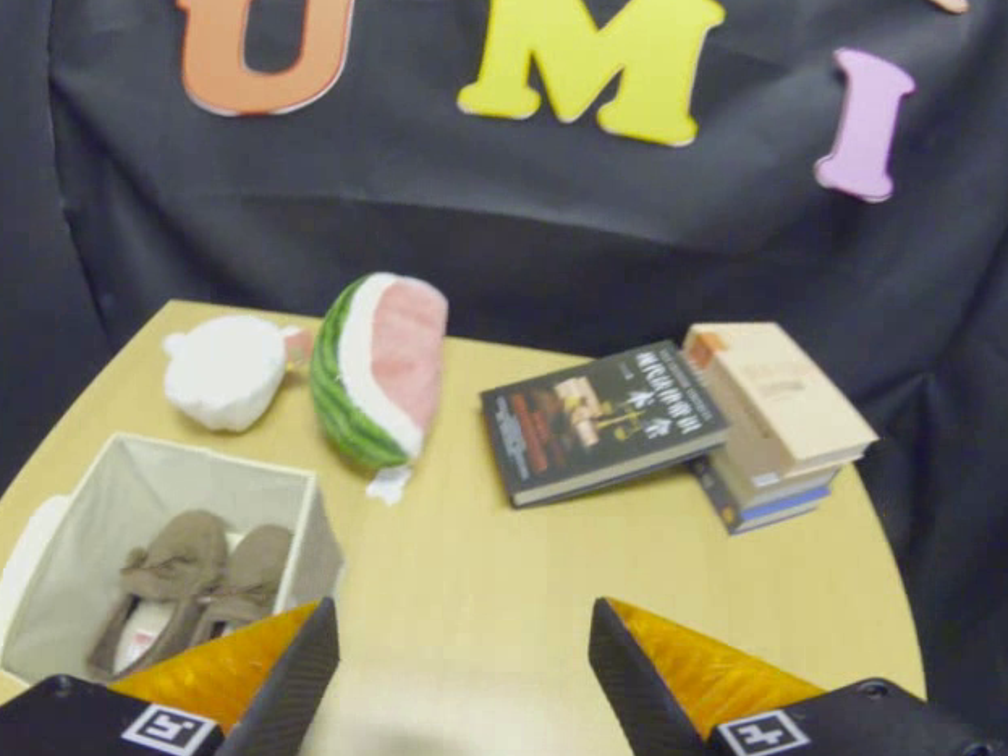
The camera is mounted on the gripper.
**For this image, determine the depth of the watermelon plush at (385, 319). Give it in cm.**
61 cm

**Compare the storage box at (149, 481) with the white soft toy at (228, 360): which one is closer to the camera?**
the storage box

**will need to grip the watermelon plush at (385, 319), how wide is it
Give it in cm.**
15 cm

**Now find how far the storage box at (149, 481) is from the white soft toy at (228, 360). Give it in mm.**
209 mm

